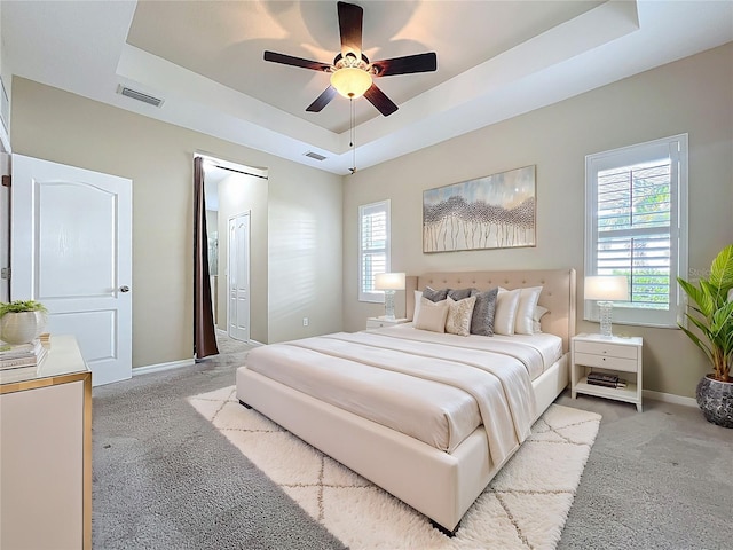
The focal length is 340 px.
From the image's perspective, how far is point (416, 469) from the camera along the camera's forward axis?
4.98ft

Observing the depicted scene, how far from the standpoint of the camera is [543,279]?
11.5 ft

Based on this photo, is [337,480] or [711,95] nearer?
[337,480]

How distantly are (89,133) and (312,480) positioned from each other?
4004 millimetres

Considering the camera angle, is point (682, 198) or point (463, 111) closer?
point (682, 198)

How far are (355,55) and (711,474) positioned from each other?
3532 mm

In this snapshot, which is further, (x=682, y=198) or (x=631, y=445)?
(x=682, y=198)

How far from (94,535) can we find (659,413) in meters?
3.73

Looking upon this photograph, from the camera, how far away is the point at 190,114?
12.3 ft

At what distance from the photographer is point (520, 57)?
3074mm

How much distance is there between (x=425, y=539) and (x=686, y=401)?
281cm

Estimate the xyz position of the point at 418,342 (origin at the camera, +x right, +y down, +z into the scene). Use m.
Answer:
(0.45, 0.58, 2.89)

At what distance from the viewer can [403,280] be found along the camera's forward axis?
462 cm

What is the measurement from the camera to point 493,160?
4.00 m

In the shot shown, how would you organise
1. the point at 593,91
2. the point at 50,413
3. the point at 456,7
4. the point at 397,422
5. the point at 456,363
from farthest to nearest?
the point at 593,91 → the point at 456,7 → the point at 456,363 → the point at 397,422 → the point at 50,413

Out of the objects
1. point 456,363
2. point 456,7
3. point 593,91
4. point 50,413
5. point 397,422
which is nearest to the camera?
point 50,413

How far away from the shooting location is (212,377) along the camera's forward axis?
372 cm

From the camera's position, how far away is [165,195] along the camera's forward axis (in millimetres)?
4047

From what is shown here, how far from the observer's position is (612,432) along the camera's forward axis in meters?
2.38

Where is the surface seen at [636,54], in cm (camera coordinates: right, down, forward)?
(222, -181, 276)

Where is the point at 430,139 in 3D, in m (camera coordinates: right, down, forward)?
(0.84, -1.79, 4.42)

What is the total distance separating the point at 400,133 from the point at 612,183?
2.36 m

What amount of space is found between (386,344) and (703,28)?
11.0ft
